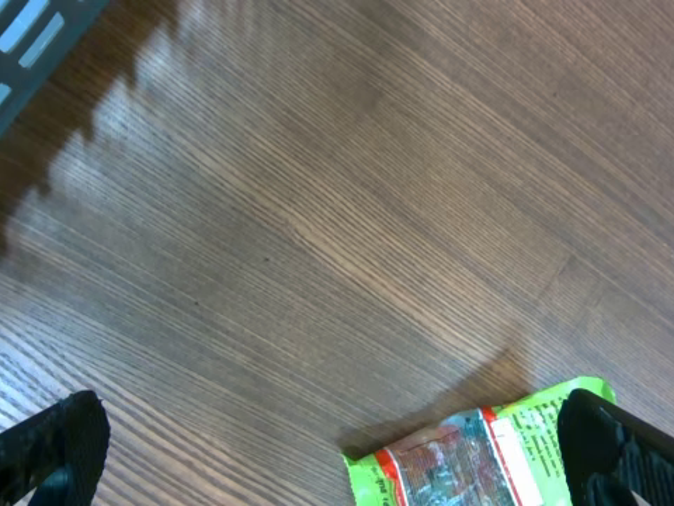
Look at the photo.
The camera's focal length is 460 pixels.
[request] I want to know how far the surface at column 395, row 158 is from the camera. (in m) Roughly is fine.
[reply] 0.28 m
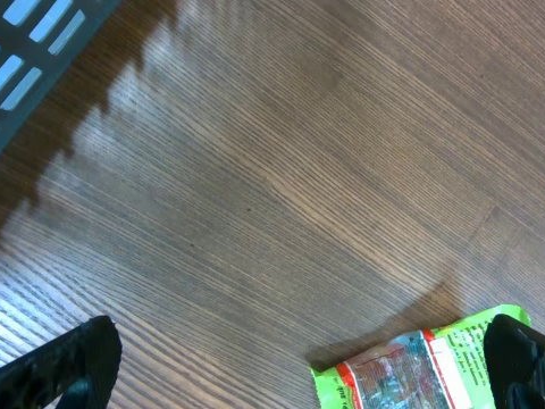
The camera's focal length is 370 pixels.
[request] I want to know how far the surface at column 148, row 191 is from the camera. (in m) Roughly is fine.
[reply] 0.26 m
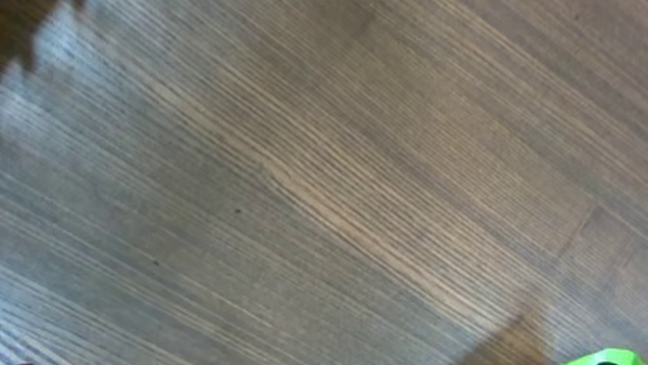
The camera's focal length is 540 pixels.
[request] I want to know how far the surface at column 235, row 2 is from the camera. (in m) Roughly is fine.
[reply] 0.26 m
